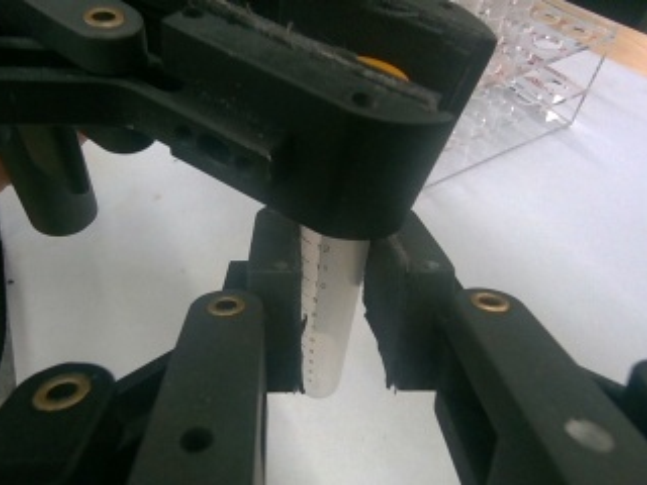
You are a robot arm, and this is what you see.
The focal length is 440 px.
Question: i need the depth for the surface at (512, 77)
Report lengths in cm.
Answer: 25.8 cm

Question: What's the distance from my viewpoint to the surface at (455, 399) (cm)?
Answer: 7.5 cm

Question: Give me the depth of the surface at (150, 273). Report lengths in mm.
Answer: 261 mm

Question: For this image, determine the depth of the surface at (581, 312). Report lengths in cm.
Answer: 23.7 cm

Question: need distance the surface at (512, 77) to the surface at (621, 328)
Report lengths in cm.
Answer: 14.8 cm

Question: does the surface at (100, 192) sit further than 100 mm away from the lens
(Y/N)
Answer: Y

